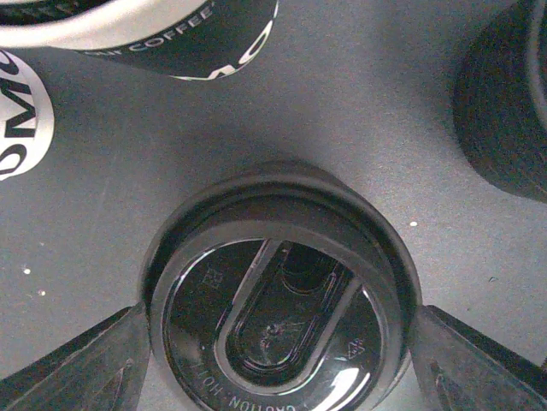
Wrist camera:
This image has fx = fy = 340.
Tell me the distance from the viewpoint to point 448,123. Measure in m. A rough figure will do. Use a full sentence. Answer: Along the camera's viewing axis, point 448,123 is 0.15 metres out.
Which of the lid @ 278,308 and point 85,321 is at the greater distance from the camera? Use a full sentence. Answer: Comparing the lid @ 278,308 with point 85,321, the object at greater depth is point 85,321.
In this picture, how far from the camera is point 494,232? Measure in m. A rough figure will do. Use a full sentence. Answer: From where the picture was taken, point 494,232 is about 0.16 metres away.
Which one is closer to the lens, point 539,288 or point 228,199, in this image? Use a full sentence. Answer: Of point 539,288 and point 228,199, nearest the camera position is point 228,199.
